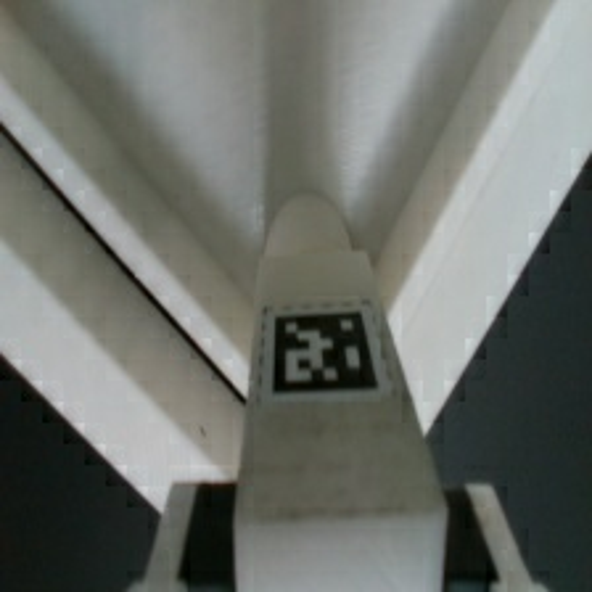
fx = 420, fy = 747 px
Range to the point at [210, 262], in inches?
5.8 in.
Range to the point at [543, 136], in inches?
4.7 in.
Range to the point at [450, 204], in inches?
4.8 in.
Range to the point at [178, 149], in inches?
5.6 in.
